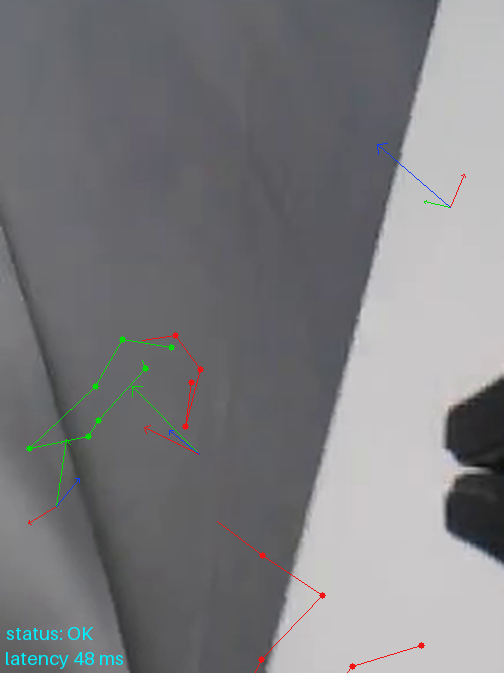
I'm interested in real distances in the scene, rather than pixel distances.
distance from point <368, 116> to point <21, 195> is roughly 35.9 cm
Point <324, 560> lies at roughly 69.8 cm from the camera.
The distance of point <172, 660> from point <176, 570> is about 11.5 cm.
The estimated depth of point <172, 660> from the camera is 128.2 cm.
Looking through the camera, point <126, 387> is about 117.7 cm away.
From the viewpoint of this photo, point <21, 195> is 108.9 cm away.
